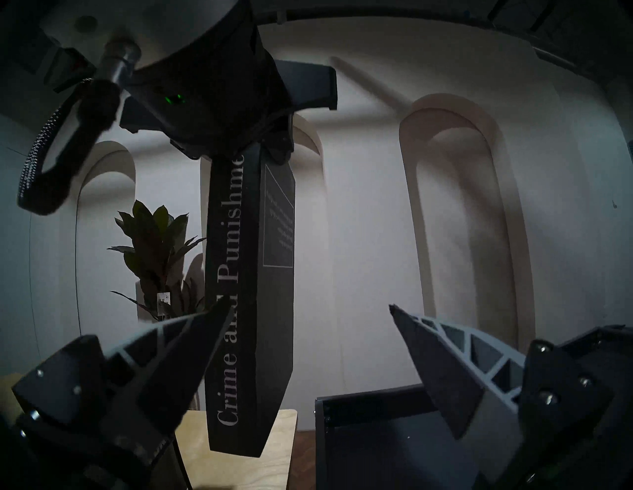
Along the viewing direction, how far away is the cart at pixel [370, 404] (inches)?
15.0
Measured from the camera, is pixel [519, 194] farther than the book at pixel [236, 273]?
Yes.
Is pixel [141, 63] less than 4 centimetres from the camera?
No.
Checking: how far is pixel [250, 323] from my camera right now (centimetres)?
16.4
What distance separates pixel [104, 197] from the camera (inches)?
67.2
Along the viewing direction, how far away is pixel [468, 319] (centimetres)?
153.4
